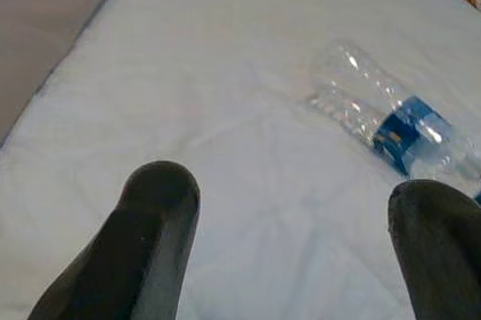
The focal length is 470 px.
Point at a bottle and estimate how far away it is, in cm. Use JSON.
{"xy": [358, 93], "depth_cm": 51.9}
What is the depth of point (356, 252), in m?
0.349
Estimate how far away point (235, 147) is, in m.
0.411
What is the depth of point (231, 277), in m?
0.308
